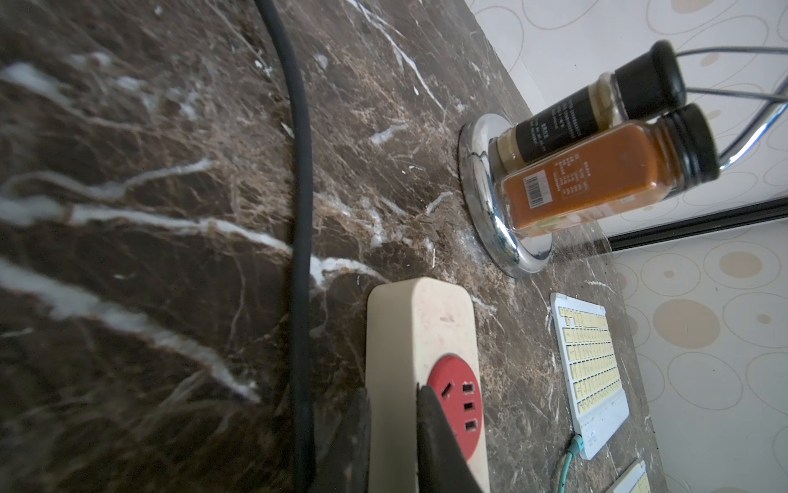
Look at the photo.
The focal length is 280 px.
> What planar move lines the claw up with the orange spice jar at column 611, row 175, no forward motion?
right by 13.1 cm / up by 4.9 cm
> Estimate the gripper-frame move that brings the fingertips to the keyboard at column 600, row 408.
right by 24.6 cm / down by 21.5 cm / forward by 14.4 cm
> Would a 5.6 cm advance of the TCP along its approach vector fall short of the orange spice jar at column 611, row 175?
yes
